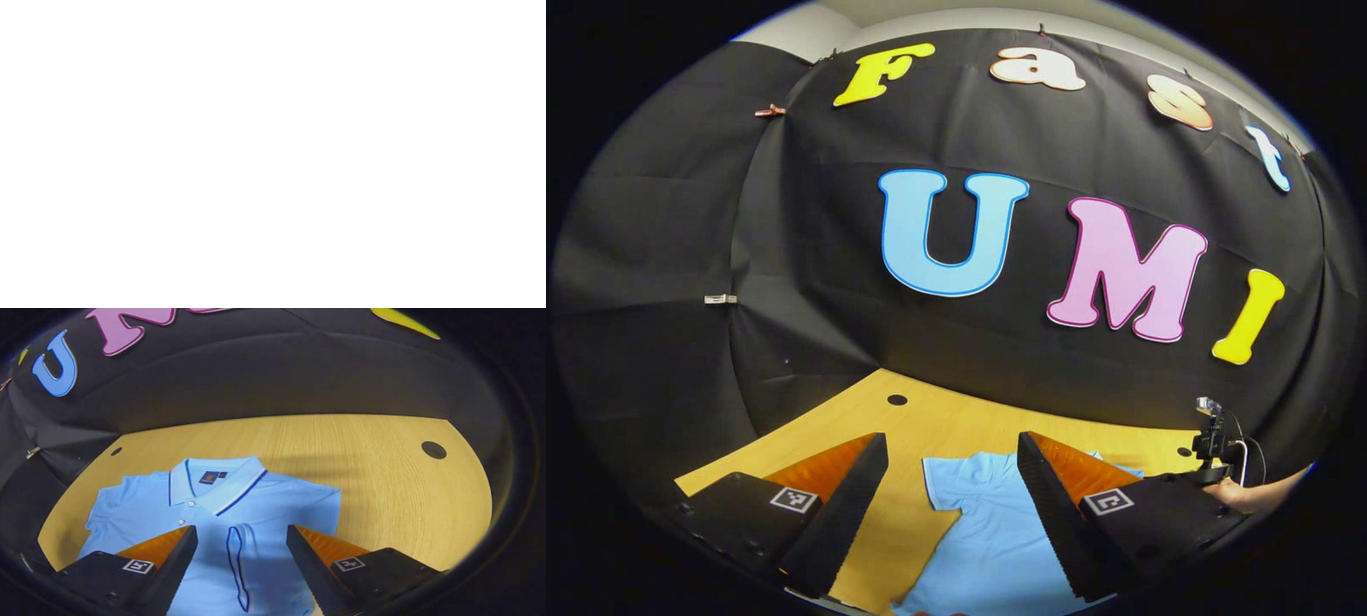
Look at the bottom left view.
[INFO] real distance the surface at (177,410) to the surface at (222,390): 16.2 centimeters
[INFO] camera range to the surface at (304,476): 30.0 centimeters
[INFO] the light blue shirt located at (216,516) z distance from camera: 24.8 centimeters
[INFO] the surface at (177,410) depth (from camera): 44.0 centimeters
[INFO] the surface at (175,327) camera depth: 21.2 centimeters
[INFO] the surface at (252,381) depth: 35.8 centimeters
[INFO] lens-to-surface at (222,390) distance: 38.2 centimeters
